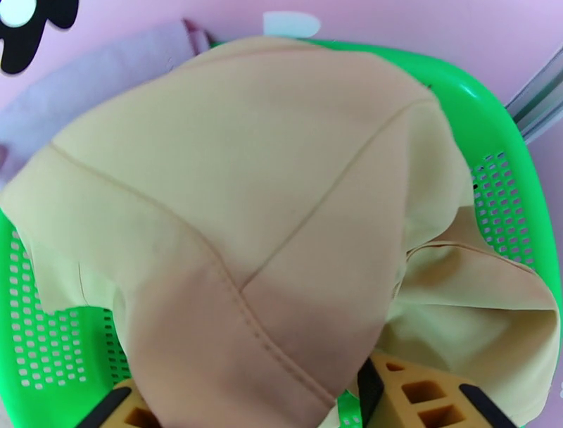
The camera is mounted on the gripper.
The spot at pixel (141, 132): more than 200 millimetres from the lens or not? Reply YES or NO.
NO.
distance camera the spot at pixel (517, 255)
About 164 millimetres.
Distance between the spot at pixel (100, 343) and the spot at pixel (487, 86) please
About 388 millimetres.
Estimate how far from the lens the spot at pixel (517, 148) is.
About 157 millimetres.
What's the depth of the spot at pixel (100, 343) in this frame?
About 175 millimetres.
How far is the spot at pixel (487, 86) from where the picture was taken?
About 198 millimetres.
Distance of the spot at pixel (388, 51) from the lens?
About 162 millimetres.
